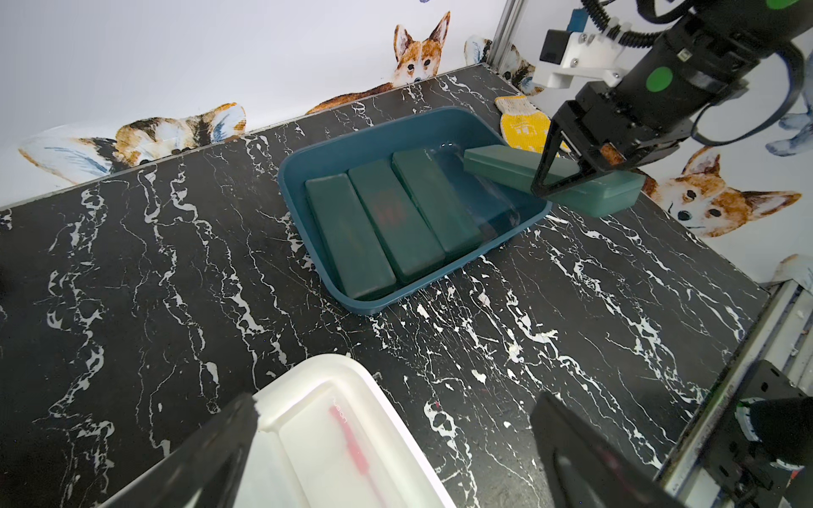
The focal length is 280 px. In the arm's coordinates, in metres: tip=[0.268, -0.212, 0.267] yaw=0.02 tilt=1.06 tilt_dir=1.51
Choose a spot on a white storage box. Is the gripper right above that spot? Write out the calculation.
White storage box: pixel (316, 373)
Spot straight below the gripper: (367, 435)
Offset right in the image ≈ -0.053 m
Offset up in the image ≈ 0.046 m
Image right, in the arm's axes = (cos(yaw), sin(yaw)) = (cos(0.02), sin(0.02)) = (1.000, 0.020)
Image up, in the arm's axes = (-sin(yaw), cos(yaw)) = (-0.020, 1.000)
Move = offset right * image right + offset up * image up = -0.053 * (1.000, 0.020) + 0.046 * (-0.020, 1.000) = (-0.054, 0.045) m
Target = tip + move = (0.268, -0.212) + (-0.054, 0.045) = (0.214, -0.167) m
Distance to move = sqrt((-0.054)^2 + 0.045^2) = 0.070 m
Lined up (within 0.02 m)? 0.070 >= 0.02, so no
